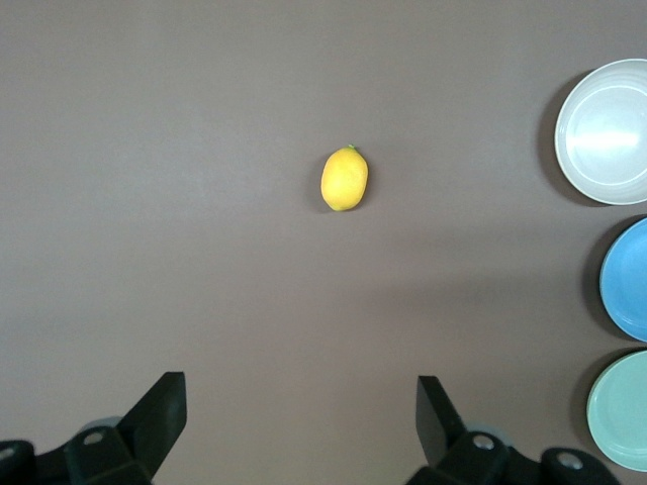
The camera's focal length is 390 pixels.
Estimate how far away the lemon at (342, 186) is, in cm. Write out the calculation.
Actual size ≈ 9.2 cm
Opposite edges: (337, 211), (351, 145)
Size in the image = √((351 - 337)² + (211 - 145)²) = 67 px
Depth = focal length · actual size / size in the image = 390 · 9.2 / 67 = 53.6 cm
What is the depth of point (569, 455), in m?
0.096
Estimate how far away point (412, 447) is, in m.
0.629
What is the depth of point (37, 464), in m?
0.104
